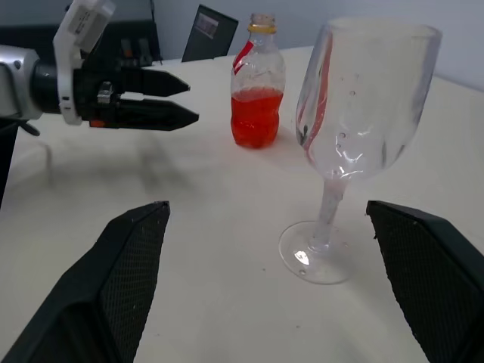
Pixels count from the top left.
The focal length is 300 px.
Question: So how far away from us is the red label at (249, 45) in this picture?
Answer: 34.4 cm

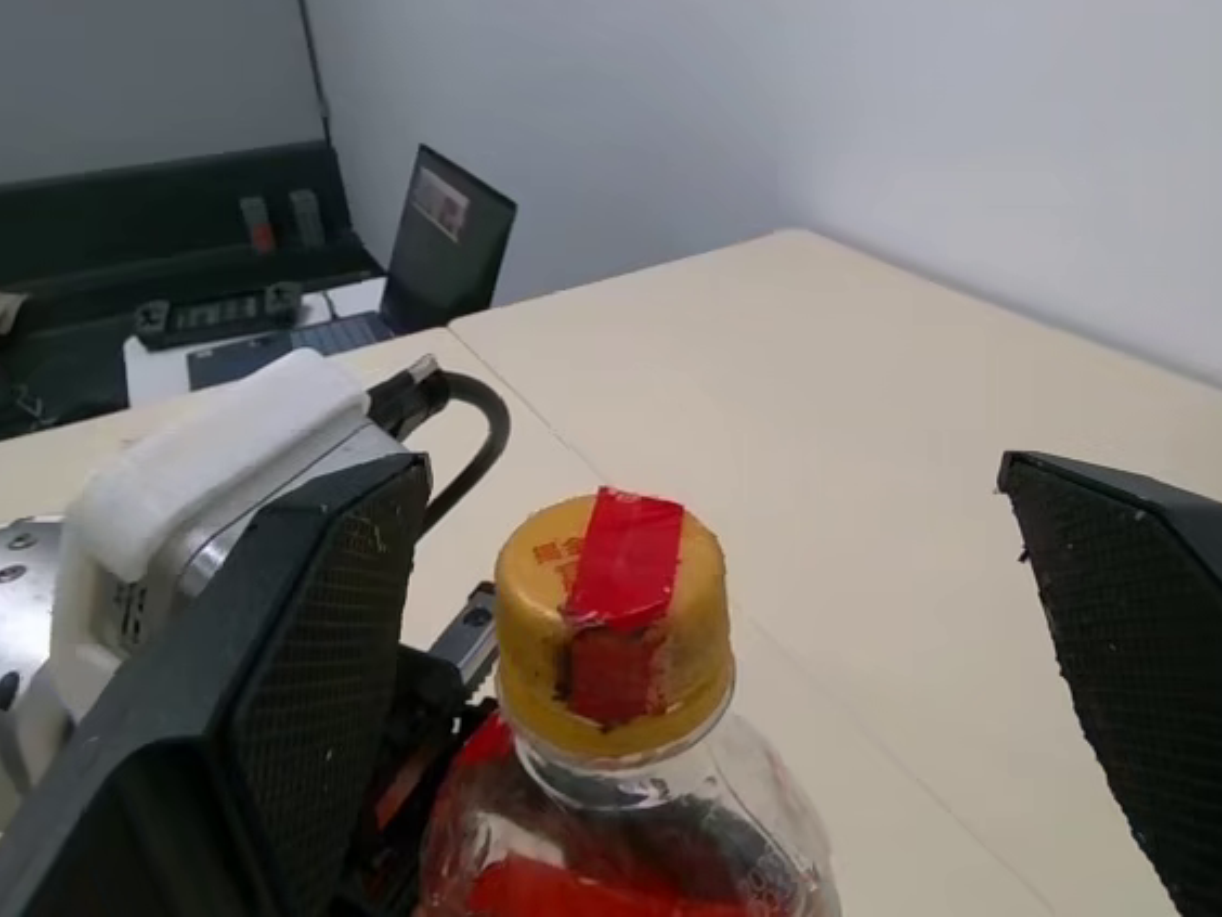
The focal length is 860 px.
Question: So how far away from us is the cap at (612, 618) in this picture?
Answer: 9.0 cm

